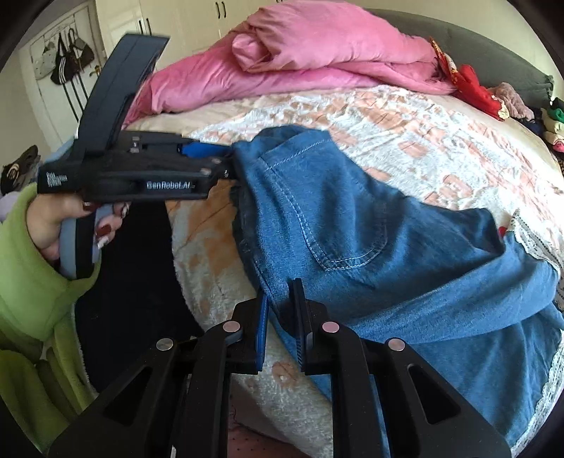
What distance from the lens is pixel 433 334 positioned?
0.349ft

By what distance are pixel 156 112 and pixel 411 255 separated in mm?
689

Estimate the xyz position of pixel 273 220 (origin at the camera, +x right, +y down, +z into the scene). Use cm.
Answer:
(-0.4, -0.7, 13.9)

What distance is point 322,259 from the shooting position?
14.3 cm

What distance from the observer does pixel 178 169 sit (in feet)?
0.368

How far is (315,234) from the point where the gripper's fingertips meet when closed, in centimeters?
4.5

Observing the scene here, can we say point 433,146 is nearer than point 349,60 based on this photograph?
Yes

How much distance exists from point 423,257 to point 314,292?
0.285ft

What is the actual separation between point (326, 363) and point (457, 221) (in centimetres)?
19.2

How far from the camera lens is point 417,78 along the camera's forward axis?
543mm

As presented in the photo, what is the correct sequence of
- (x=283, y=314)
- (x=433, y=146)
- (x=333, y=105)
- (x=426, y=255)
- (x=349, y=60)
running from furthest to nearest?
(x=349, y=60) → (x=333, y=105) → (x=433, y=146) → (x=426, y=255) → (x=283, y=314)

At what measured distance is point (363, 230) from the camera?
162 millimetres

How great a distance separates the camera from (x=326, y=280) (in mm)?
140

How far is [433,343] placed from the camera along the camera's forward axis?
4.13 inches

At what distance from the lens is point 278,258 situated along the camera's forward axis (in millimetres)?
130

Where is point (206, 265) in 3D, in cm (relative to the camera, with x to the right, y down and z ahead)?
(-7.5, 3.5, 21.0)

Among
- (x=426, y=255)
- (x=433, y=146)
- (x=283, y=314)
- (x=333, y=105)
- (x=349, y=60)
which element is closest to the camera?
(x=283, y=314)

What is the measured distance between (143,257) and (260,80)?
0.520m

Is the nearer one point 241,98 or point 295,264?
point 295,264

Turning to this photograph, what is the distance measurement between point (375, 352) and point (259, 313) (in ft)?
0.167

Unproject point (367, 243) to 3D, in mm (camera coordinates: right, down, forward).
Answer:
(66, 9, 153)

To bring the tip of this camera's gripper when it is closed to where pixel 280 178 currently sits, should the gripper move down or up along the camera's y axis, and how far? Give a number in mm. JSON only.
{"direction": "up", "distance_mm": 75}

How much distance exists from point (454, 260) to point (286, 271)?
129mm

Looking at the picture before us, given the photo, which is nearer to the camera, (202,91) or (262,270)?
(262,270)

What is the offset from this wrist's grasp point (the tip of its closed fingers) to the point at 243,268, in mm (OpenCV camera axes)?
(-35, -3, 64)

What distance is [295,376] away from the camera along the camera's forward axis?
0.465 ft

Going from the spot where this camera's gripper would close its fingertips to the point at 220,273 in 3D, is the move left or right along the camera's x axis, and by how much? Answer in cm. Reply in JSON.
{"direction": "left", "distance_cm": 5.8}
